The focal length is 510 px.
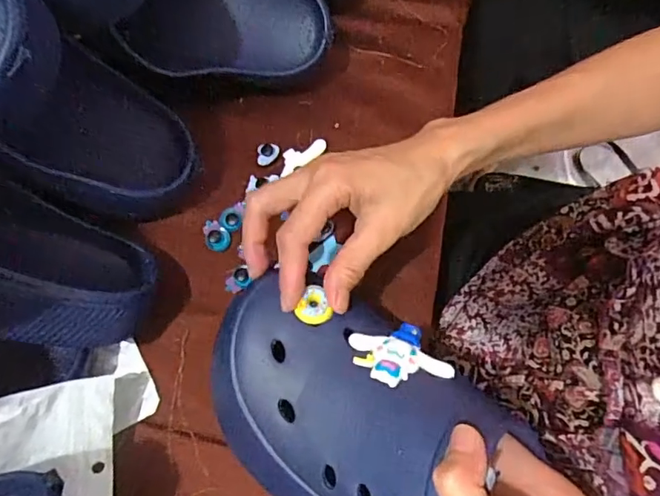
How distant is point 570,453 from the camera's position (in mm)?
358

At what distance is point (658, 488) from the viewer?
267 millimetres

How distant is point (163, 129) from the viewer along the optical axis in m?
0.395

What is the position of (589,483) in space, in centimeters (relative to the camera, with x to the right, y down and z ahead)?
(17.4, 15.8, 34.6)

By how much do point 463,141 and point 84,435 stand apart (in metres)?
0.305

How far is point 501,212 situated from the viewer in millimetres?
496

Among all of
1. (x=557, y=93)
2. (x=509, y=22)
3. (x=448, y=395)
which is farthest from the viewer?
(x=509, y=22)

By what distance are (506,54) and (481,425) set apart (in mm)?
504

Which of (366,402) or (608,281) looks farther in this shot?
(608,281)

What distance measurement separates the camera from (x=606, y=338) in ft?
1.051

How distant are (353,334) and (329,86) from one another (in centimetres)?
24.3

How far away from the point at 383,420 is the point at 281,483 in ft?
0.246

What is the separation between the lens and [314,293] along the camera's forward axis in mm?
310

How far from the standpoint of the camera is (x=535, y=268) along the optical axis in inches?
16.66

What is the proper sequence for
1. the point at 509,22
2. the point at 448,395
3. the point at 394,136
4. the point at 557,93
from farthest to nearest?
the point at 509,22
the point at 394,136
the point at 557,93
the point at 448,395

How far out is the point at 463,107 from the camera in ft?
2.165

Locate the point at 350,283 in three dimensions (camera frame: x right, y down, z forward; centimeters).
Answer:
(1.2, 2.1, 30.5)

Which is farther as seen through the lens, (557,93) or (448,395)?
(557,93)

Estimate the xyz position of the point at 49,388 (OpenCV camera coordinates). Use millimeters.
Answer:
(-171, 85, 313)

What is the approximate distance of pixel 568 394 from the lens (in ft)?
1.227

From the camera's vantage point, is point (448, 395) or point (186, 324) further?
point (186, 324)

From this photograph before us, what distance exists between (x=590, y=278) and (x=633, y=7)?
14.39 inches

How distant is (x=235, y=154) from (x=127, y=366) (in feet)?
0.623
